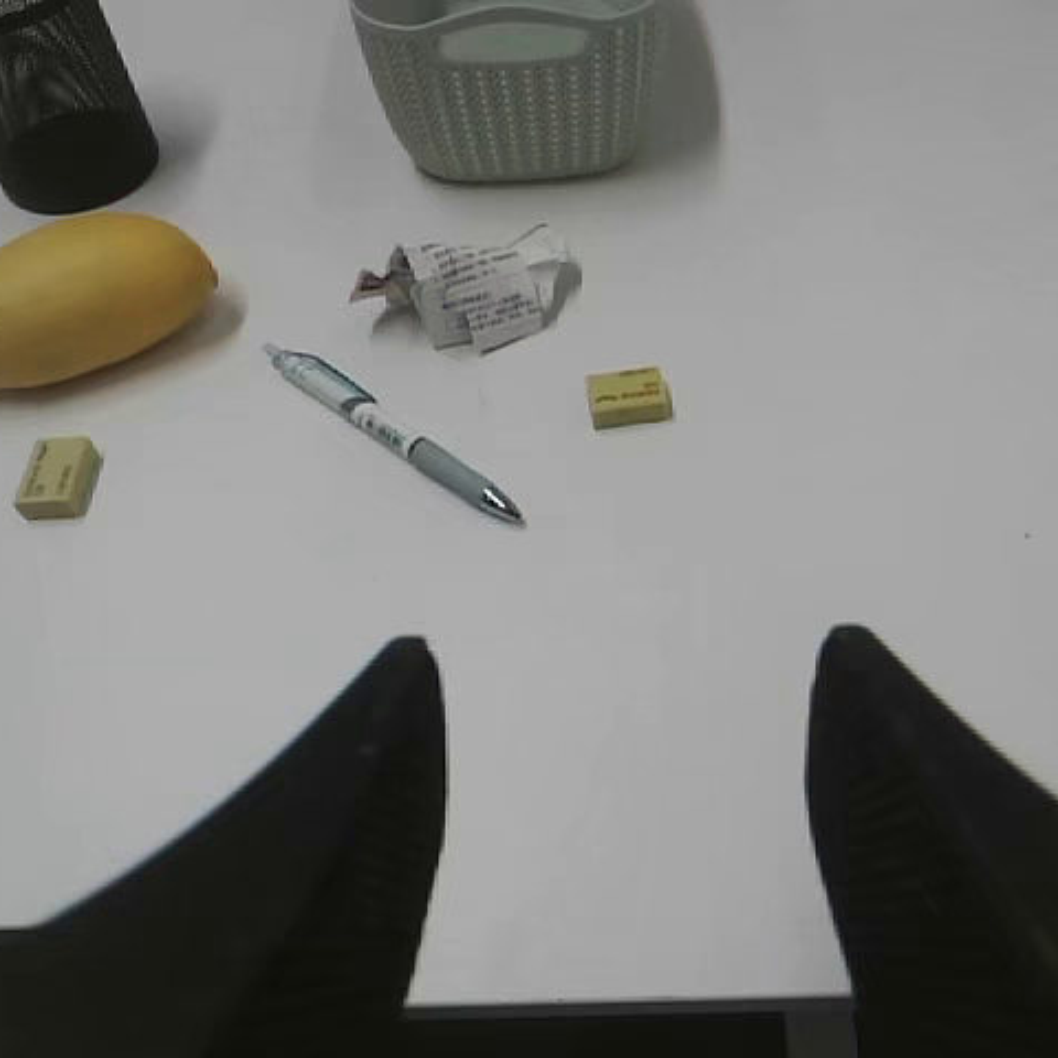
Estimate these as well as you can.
Does the eraser at (60, 474) come in wider than 1 cm? Yes
If the basket at (492, 89) stays put, which way does the pen at (316, 375) go to reach it, right or left? Right
Toward the eraser at (60, 474) in the image: is the basket at (492, 89) moved up or down? Down
Going from the pen at (316, 375) to the eraser at (60, 474), what are the camera-frame left/right, up/down and forward/back distances? [cm] Left 9 cm, down 4 cm, back 3 cm
